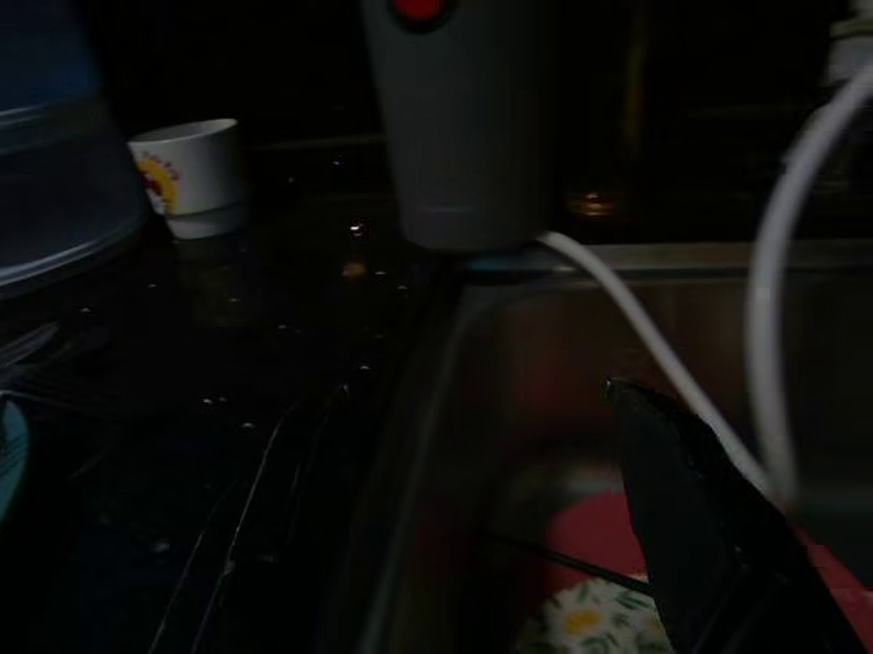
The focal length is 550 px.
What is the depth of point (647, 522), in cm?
8.8
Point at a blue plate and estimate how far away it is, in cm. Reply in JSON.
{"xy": [14, 425], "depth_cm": 22.0}
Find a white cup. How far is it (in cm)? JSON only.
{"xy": [188, 162], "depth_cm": 42.5}
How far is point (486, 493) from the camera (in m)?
0.394
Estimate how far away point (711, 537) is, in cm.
6.9
